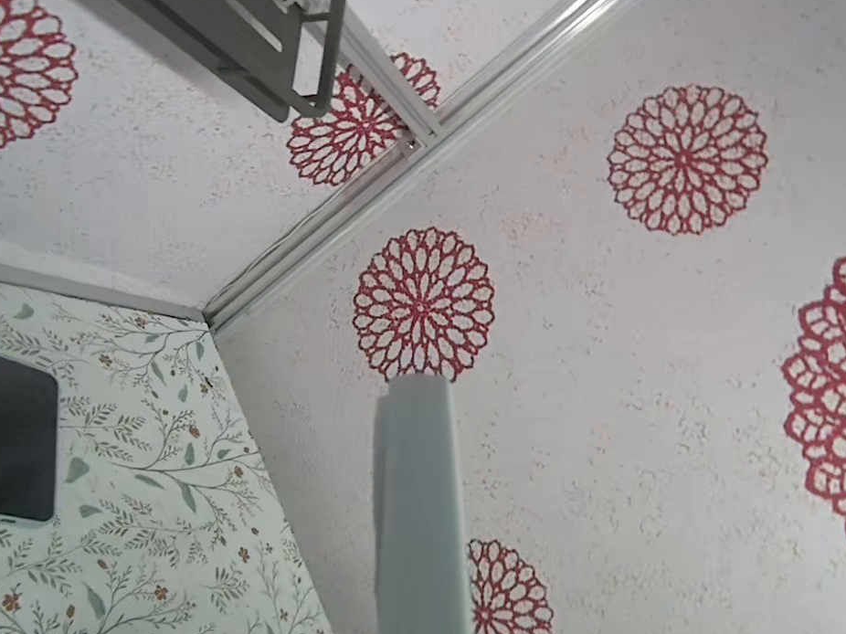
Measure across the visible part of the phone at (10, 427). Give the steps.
Real size ≈ 14.4 cm
Edge pixels: (5, 520), (15, 360)
Apparent size = √((15 - 5)² + (520 - 360)²) = 160 px
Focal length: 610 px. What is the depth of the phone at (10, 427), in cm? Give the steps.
Distance = focal length × real size / apparent size = 610 × 14.4 / 160 = 54.9 cm
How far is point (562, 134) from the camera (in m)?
0.788
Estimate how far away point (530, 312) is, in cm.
78.3
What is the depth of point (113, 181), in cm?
66.0
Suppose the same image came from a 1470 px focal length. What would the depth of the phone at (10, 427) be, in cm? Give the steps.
Distance = focal length × real size / apparent size = 1470 × 14.4 / 160 = 132.3 cm
